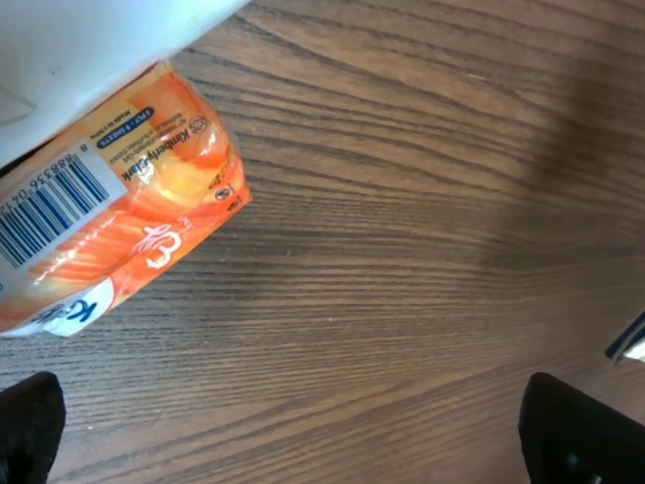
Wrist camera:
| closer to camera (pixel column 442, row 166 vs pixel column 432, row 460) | pixel column 442, row 166 |
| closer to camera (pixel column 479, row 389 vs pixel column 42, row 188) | pixel column 42, row 188 |
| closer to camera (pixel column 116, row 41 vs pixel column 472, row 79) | pixel column 116, row 41 |
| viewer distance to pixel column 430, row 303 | 0.241 m |
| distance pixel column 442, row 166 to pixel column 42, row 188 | 0.165 m |
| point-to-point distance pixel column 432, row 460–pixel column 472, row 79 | 0.251 m |
